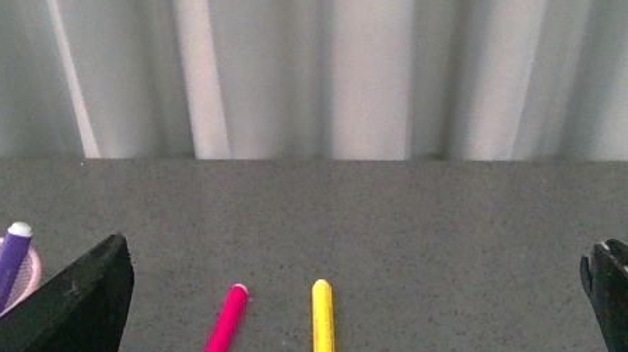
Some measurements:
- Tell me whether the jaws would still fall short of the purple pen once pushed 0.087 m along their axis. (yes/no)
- Yes.
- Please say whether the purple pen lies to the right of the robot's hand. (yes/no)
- No.
